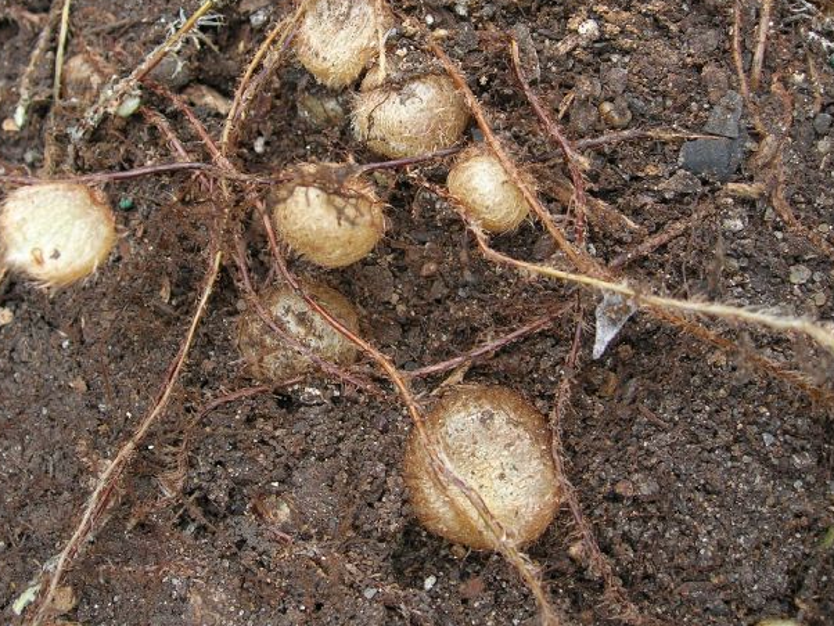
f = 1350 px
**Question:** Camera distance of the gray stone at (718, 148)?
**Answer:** ~215 millimetres.

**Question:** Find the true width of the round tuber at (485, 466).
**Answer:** ~24 millimetres.

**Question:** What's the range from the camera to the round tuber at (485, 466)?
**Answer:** ~210 millimetres.

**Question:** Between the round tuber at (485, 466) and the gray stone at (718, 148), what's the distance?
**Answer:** ~63 millimetres.

